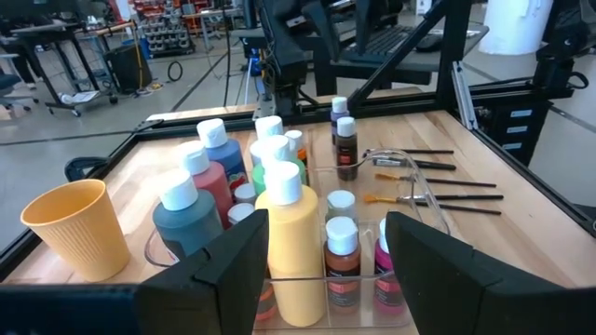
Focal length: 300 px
**In a NumPy image array indexed as img[row, col] with row 0 at the top, is the row index of the white cap at pixel (340, 227) smaller than that of the blue bottle at pixel (224, 153)? Format: JSON**
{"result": "no"}

**Sweeping a ruler's edge bottom-to-top across the picture, which object does it meet first, the blue bottle at pixel (224, 153) or the white cap at pixel (340, 227)? Format: JSON**
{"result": "the white cap"}

**Is it true or false that the white cap at pixel (340, 227) lies on the side of the blue bottle at pixel (224, 153) opposite the right? Format: JSON**
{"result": "false"}

**On a slide of this picture viewed from its reverse side, which way from the white cap at pixel (340, 227) is the orange cup at pixel (75, 233), left or right? Format: JSON**
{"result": "right"}

**To help a person at the camera spot the orange cup at pixel (75, 233), should I tell them it's left or right of the yellow bottle at pixel (289, 198)? Format: JSON**
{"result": "left"}

